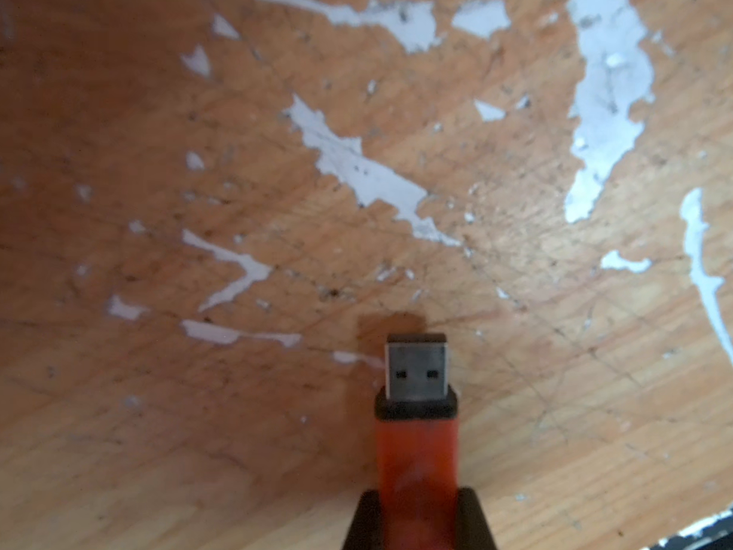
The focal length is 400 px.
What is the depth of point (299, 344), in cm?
8.2
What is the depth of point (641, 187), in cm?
7.8
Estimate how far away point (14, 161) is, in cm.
6.7
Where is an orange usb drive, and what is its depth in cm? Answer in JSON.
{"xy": [417, 403], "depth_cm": 8.4}
